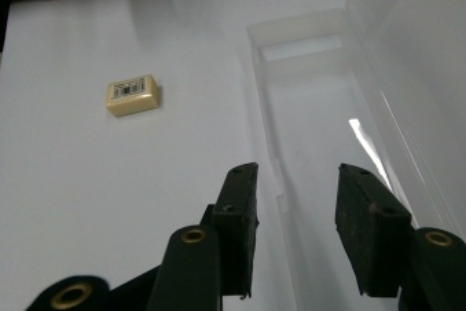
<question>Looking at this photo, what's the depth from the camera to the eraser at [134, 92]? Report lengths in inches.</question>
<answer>8.1 inches</answer>
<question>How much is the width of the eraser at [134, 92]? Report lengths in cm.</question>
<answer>2.4 centimetres</answer>
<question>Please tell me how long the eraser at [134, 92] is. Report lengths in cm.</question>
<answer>3.4 centimetres</answer>
